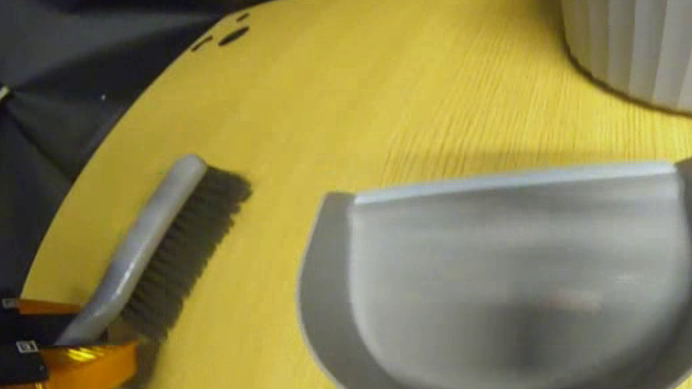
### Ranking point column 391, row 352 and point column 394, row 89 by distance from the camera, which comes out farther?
Point column 394, row 89.

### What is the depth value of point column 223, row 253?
262 millimetres.

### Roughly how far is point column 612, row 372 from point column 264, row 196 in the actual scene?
228 millimetres.

